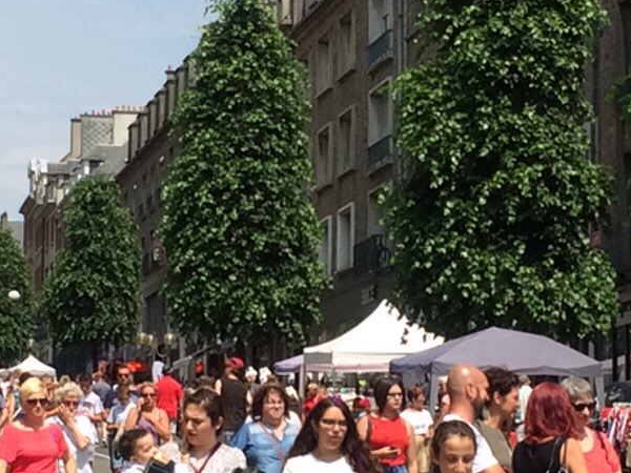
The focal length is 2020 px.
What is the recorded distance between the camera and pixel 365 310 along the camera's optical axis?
5232 cm

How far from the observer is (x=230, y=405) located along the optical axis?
19.1 m

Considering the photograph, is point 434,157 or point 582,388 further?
point 434,157

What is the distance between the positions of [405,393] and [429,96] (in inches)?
285

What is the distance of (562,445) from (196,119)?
43.1 m

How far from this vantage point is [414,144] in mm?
33057

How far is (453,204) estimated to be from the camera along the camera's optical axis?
3285cm

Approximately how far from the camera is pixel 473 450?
8805 mm

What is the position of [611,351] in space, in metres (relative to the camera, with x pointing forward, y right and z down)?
(38.55, 5.65, 2.20)

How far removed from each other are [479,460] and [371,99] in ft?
145

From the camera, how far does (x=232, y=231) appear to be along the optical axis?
51356 millimetres

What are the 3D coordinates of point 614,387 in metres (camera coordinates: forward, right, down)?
(37.14, 5.50, 2.77)

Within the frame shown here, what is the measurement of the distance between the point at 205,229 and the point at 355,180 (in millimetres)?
5212

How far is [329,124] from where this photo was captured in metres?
57.7

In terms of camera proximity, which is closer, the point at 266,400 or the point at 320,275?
the point at 266,400

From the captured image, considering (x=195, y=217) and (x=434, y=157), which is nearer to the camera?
(x=434, y=157)

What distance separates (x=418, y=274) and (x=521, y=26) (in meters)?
4.40

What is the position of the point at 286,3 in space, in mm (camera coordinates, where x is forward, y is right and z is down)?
(65006, -926, -7467)

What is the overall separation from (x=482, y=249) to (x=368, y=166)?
795 inches

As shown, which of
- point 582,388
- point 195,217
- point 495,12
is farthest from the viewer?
point 195,217

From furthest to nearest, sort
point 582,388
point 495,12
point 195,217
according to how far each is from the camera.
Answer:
point 195,217
point 495,12
point 582,388

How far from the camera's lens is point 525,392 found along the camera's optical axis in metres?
23.6

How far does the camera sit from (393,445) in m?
13.8
